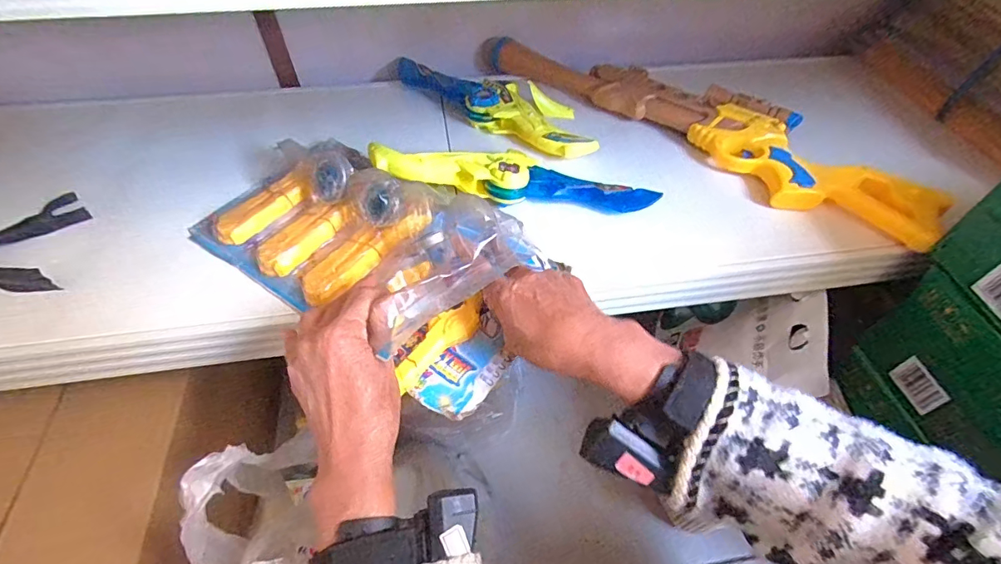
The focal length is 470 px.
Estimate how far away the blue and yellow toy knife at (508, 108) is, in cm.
60.0
